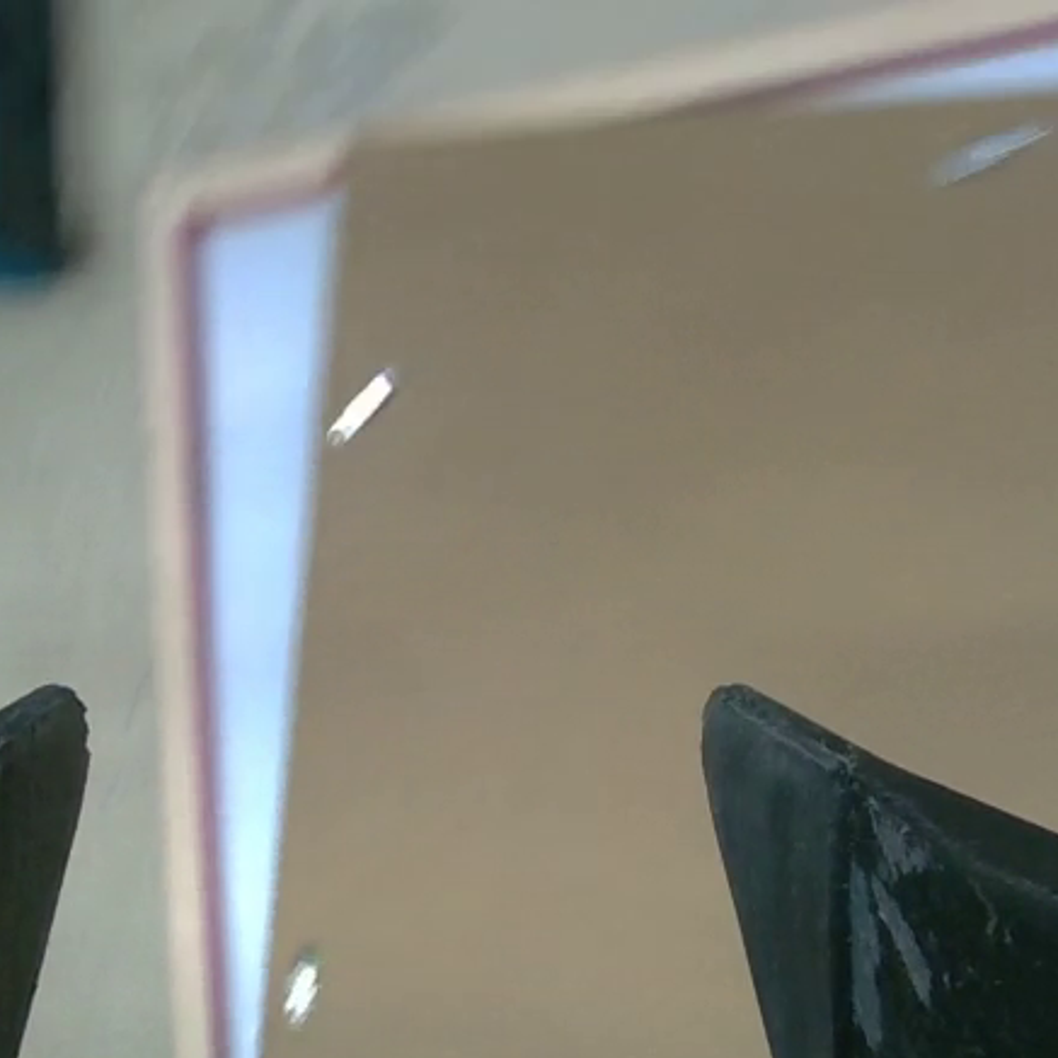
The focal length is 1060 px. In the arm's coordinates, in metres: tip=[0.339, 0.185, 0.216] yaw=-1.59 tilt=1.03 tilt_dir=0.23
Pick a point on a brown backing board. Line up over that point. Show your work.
Brown backing board: at (851, 437)
Where the gripper would land: (645, 693)
Offset right in the image ≈ 0.064 m
Offset up in the image ≈ 0.077 m
Image right, in the arm's axes = (cos(yaw), sin(yaw)) = (cos(-1.59), sin(-1.59)) = (-0.019, -1.000)
Image up, in the arm's axes = (-sin(yaw), cos(yaw)) = (1.000, -0.019)
Move = offset right × image right + offset up × image up = 0.064 × (-0.019, -1.000) + 0.077 × (1.000, -0.019) = (0.076, -0.065) m
Target = tip + move = (0.339, 0.185) + (0.076, -0.065) = (0.415, 0.120) m
Distance to move = √(0.076² + (-0.065)²) = 0.100 m
Lined up before the move (within 0.02 m)? 0.100 ≥ 0.02, so no
